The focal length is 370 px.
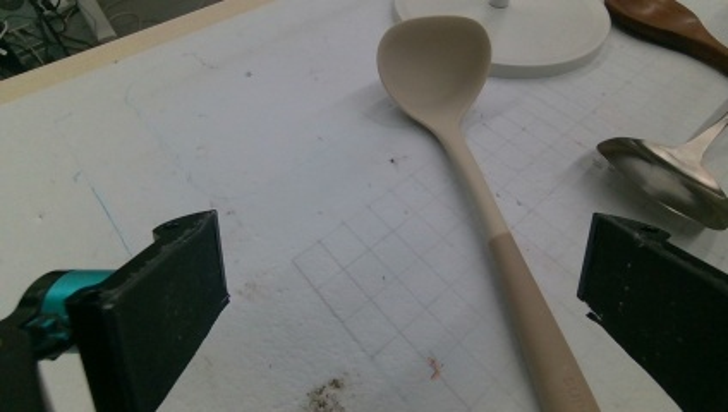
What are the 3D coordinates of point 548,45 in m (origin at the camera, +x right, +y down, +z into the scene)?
(0.164, -0.142, 0.329)

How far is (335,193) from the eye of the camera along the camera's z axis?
0.814 feet

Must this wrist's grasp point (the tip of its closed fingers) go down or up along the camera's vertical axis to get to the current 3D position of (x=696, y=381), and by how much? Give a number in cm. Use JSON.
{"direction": "down", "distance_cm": 2.4}

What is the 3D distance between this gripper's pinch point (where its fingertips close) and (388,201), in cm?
13.2

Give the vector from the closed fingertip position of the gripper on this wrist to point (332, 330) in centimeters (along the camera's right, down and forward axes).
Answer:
(-2.7, 5.9, 8.4)

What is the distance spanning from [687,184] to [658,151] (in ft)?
0.091

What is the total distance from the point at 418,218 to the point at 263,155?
0.390 ft

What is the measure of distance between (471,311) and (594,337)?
0.214ft

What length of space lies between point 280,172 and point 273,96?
0.266ft

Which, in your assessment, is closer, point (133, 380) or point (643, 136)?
point (133, 380)

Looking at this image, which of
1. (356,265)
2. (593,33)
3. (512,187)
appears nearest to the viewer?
(356,265)

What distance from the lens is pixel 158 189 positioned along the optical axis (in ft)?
0.817

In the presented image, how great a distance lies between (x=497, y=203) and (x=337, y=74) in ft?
0.570

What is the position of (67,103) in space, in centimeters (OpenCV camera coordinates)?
(-23.8, -8.2, 29.7)

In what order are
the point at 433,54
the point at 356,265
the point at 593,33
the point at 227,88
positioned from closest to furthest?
1. the point at 356,265
2. the point at 433,54
3. the point at 227,88
4. the point at 593,33

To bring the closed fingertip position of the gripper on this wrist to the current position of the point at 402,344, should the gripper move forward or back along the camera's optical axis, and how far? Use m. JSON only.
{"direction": "forward", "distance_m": 0.080}

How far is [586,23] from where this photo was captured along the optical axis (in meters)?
0.350

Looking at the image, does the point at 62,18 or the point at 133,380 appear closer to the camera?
the point at 133,380

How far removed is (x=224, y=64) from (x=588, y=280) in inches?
12.92

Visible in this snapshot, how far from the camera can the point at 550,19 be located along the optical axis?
353mm

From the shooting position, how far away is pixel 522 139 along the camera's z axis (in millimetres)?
277

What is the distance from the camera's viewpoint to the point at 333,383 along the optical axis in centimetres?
18.3

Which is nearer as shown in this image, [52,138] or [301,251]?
[301,251]

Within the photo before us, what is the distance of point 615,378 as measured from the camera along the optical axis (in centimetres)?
18.4

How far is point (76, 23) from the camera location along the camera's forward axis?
59.18 inches

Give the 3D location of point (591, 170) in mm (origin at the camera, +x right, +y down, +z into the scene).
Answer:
(160, -25, 260)

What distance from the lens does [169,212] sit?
0.784 feet
